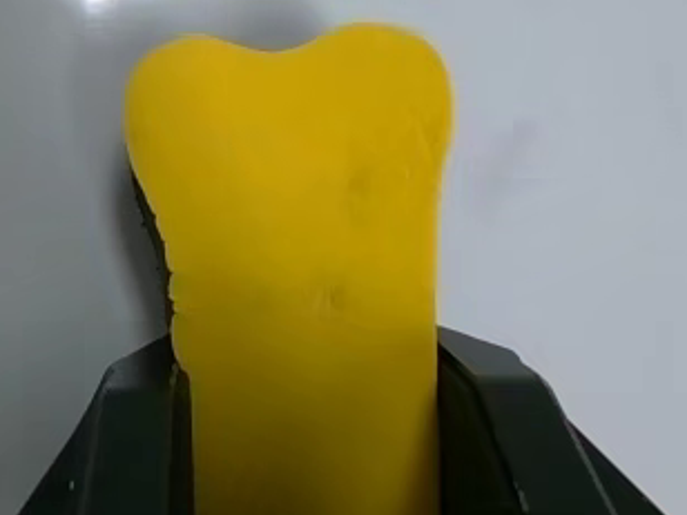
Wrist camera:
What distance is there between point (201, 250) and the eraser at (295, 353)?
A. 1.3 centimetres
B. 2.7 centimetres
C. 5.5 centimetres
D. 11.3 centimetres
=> A.
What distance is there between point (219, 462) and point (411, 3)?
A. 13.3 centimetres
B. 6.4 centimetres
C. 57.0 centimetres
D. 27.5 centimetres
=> B.
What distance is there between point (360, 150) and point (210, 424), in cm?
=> 3.0 centimetres
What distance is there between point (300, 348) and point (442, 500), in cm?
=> 2.1 centimetres
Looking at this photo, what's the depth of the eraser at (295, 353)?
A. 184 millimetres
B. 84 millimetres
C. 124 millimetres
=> B.
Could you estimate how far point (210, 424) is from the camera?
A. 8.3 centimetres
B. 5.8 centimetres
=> A.
